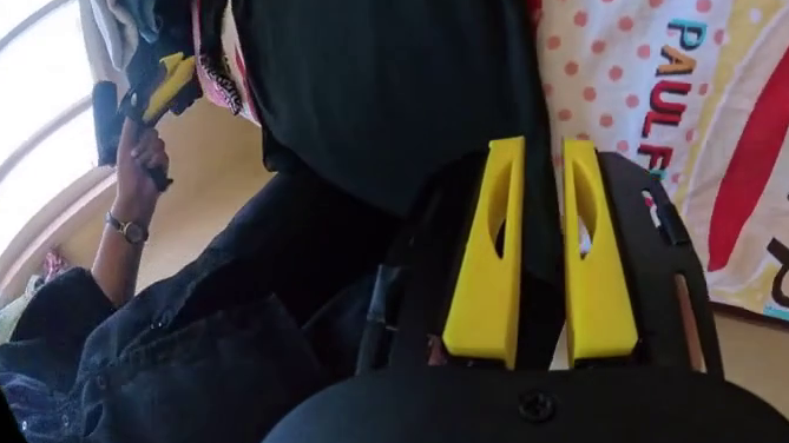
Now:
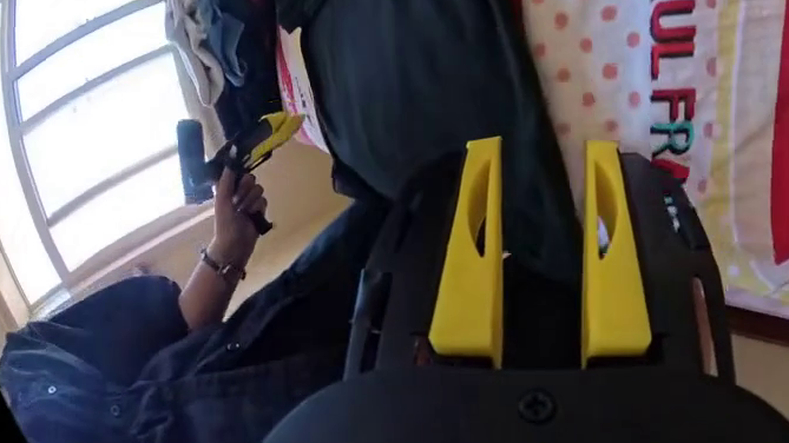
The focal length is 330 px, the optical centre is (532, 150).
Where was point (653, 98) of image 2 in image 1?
[640, 150]
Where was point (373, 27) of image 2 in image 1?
[339, 10]
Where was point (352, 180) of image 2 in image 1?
[287, 158]
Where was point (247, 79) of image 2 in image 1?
[160, 36]
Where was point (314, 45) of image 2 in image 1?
[252, 9]
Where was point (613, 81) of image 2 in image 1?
[608, 129]
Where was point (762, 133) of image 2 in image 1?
[712, 185]
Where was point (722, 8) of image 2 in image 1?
[709, 96]
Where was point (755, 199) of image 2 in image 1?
[698, 227]
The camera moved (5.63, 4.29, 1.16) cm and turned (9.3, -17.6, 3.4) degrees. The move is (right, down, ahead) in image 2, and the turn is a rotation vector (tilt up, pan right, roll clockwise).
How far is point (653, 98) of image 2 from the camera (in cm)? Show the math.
Same point in image 1: (640, 150)
Lens distortion: small
With the camera's turn undone = (640, 150) rotated by (-9.3, 17.6, -3.4) degrees = (773, 198)
Shift in x = 773 − 653 = 120 px
Pixels from centre = 773 − 532 = 241 px
Depth = (focal length × move right − pixels from centre × move ahead) ÷ shift = (330 × 5.63 − 241 × 1.16) ÷ 120 = (1857.9 − 279.56) ÷ 120 = 1578.34 ÷ 120 = 13.2 cm
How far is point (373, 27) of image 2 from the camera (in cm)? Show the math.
Same point in image 1: (339, 10)
Lens distortion: too large to triangulate
Depth ≈ 24.8 cm
